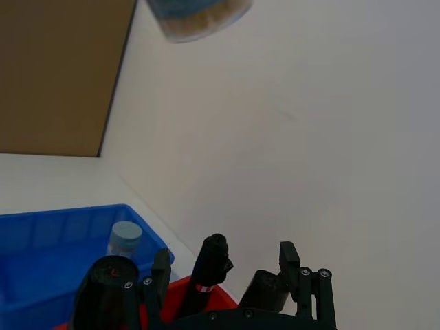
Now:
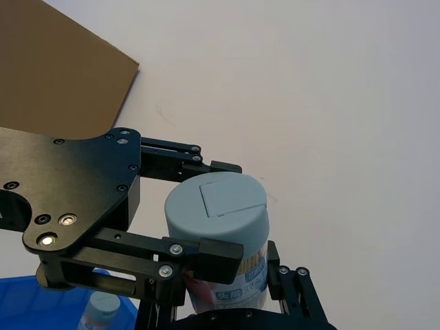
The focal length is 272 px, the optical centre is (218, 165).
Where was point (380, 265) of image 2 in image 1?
[411, 176]
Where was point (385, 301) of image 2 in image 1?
[415, 212]
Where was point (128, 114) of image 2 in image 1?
[134, 50]
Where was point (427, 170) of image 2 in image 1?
out of view
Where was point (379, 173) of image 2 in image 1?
[415, 71]
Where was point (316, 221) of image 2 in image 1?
[338, 136]
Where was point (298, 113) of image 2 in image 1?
[316, 14]
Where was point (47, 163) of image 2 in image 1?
out of view
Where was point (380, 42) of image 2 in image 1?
out of view
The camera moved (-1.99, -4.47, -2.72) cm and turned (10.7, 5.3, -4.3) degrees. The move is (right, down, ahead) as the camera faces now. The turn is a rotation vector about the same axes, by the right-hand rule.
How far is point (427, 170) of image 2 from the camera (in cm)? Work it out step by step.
Same point in image 1: out of view, so can't triangulate
Depth by eye ≈ 35.4 cm
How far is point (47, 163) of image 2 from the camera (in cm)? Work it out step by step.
Same point in image 1: out of view, so can't triangulate
Depth by eye ≈ 12.4 cm
